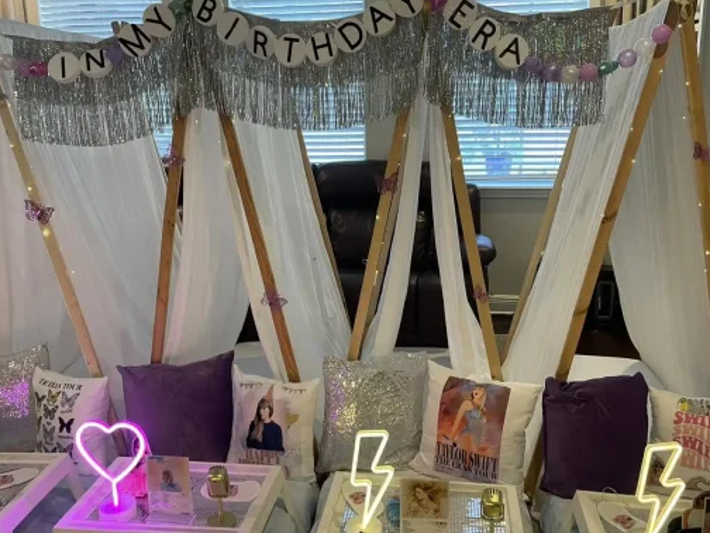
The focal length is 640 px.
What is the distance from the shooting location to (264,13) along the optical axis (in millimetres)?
4410

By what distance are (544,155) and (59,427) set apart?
334cm

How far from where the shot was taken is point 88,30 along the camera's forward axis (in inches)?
183

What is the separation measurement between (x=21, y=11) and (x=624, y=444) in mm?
4734

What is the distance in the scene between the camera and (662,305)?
2237mm

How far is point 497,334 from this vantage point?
3776mm

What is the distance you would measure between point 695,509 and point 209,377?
149 centimetres

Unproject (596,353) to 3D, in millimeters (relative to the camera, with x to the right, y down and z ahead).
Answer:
(1368, 490, 3634)

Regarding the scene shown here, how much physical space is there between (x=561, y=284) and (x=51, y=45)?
1.81 meters

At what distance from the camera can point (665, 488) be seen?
186 centimetres

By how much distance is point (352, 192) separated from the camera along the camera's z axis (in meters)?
4.06

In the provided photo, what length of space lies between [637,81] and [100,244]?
1982mm

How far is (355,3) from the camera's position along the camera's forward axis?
4278 mm

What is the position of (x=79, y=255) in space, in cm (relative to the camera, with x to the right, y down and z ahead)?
(-103, -4, 242)

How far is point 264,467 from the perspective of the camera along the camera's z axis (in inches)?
76.8

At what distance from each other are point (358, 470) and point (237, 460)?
1.31 ft

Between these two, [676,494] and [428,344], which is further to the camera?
[428,344]

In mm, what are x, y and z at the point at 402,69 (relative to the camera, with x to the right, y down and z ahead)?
(141, -587, 1920)

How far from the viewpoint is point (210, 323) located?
2.39 metres

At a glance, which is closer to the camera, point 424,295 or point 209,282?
point 209,282

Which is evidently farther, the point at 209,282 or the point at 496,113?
the point at 209,282

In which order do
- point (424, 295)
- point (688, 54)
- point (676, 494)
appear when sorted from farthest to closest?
point (424, 295) > point (688, 54) > point (676, 494)

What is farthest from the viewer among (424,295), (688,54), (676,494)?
(424,295)
